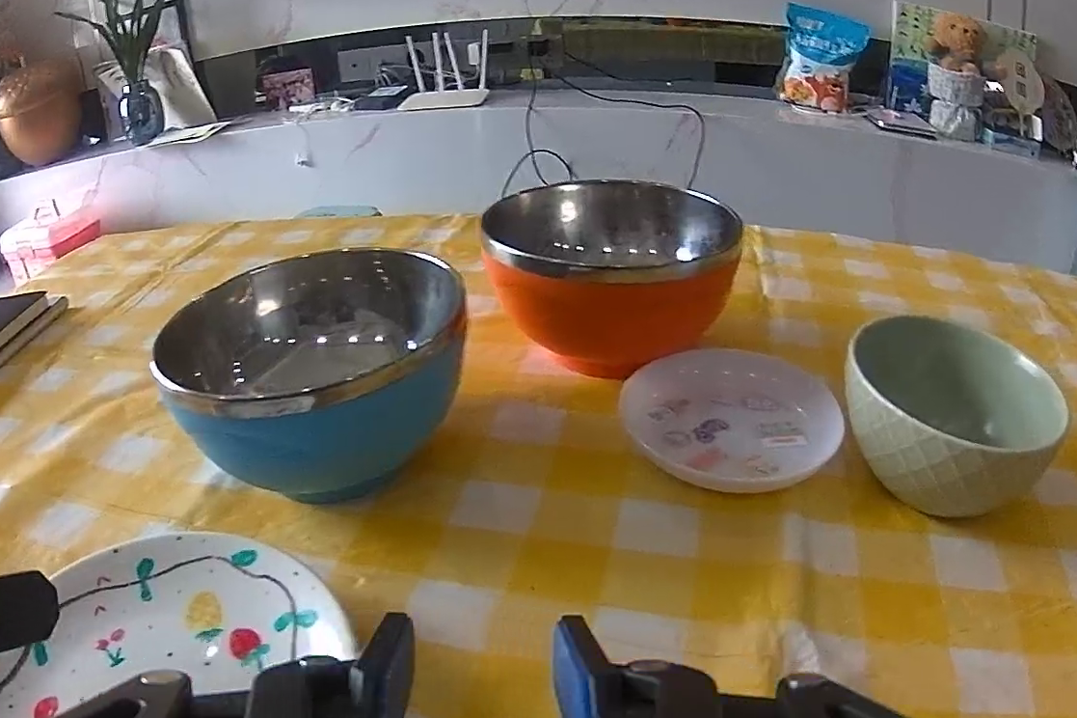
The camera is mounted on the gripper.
Q1. With pixel columns counted from the left edge, is the centre column minus the green bowl at (949, 442)'s column positive or negative?
A1. Negative.

Q2. Which way should the blue bowl at (311, 407) slide to reach the farther side edge of the photo, left or right?
A2. Right.

Q3. Does the painted plate at (215, 608) appear somewhere other than left of the photo's centre?
A3. No.

Q4. Which side of centre, left or right, is the only one the blue bowl at (311, 407) is present in?
A4. Left.

